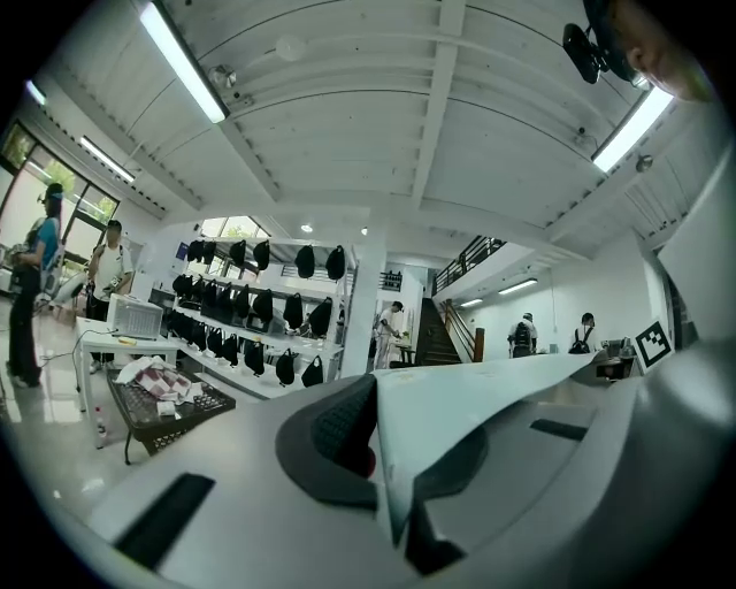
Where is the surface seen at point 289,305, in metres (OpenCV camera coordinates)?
(-0.579, 0.096, 1.170)

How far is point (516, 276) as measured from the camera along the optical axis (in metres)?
3.46

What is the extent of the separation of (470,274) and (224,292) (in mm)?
4964

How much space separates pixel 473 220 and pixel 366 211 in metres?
1.34

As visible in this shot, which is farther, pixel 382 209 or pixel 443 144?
pixel 382 209

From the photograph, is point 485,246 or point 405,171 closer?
point 405,171

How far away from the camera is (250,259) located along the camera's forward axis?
1998 mm

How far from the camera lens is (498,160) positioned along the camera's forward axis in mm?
1184

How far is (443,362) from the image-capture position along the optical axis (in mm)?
3763

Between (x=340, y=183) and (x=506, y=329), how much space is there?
5.09 meters

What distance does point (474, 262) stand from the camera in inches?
177.54

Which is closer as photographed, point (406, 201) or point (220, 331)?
point (220, 331)

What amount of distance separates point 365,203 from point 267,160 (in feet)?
4.23

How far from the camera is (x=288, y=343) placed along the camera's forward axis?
1202 millimetres

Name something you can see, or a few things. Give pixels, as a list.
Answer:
- cloth (496, 396)

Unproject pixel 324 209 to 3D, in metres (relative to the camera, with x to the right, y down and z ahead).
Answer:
(-0.588, -1.058, 2.082)

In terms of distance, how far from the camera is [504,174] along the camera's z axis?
130.4cm

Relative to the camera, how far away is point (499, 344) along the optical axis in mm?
4103
